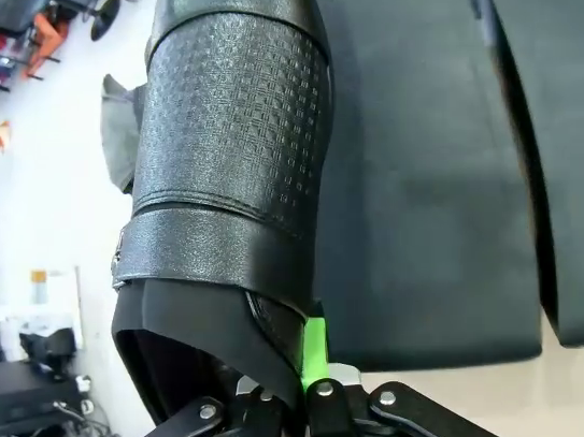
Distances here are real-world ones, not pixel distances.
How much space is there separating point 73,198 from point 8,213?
56.36 inches

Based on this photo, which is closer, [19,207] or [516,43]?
[516,43]

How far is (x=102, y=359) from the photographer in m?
1.984

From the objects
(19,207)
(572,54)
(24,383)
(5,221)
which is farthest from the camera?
(5,221)

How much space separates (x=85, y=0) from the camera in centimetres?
226.7

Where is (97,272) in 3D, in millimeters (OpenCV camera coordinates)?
(-1119, 299, 2040)

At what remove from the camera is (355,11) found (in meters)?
0.186

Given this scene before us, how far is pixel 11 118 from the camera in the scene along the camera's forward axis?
322.0 cm

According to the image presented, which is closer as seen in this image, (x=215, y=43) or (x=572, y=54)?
(x=215, y=43)

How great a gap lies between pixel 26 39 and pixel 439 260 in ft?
13.632

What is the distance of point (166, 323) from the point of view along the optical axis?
0.093 m

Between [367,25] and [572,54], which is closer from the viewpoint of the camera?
[572,54]

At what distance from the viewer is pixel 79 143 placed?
7.513ft

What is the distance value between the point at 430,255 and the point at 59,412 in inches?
95.15

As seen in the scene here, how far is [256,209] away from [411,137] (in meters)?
0.111

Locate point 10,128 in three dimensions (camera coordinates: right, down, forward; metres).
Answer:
(-2.872, -0.954, 3.184)

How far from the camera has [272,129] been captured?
11.3 centimetres

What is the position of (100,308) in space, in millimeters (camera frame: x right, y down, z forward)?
(-1095, 506, 2006)

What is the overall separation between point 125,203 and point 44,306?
867mm

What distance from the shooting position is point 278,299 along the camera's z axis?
10.6 cm

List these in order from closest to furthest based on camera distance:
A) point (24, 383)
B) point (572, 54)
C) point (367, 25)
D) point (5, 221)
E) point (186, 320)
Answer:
point (186, 320) → point (572, 54) → point (367, 25) → point (24, 383) → point (5, 221)

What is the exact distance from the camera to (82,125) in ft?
7.537

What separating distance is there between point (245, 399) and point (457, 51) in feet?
0.570
